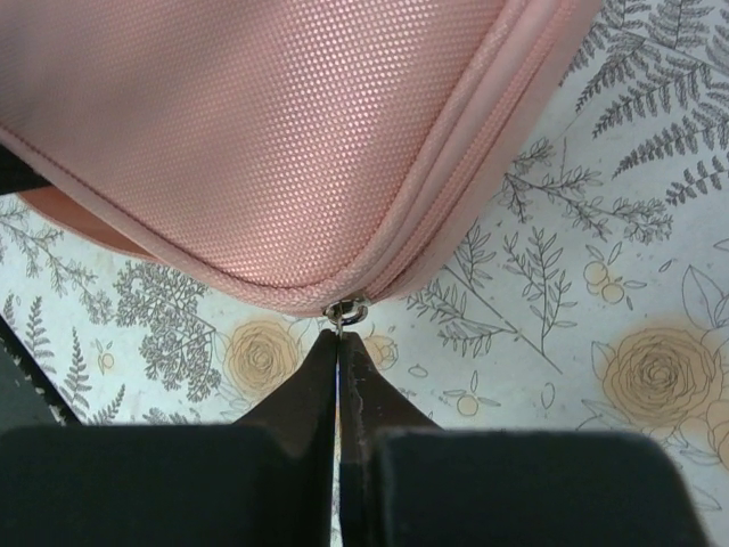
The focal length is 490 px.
Question: How far away from the viewer does the spot at [161, 147] sit in millimeters?
Answer: About 130 millimeters from the camera.

Question: How far away does the spot at [523, 307] sit from the point where this was shot in millimeters?
Answer: 211 millimeters.

Question: How far does the spot at [518, 182] lie from the point of view of this shot in millimeters?
Answer: The depth is 210 millimeters.

Question: Can you measure the spot at [502, 277] to the spot at [347, 27] in millimeters?
Answer: Somewhere around 130 millimeters.

Question: How far does the spot at [502, 277] lie from the point of view of this shot in millimeters?
Answer: Its depth is about 212 millimeters.

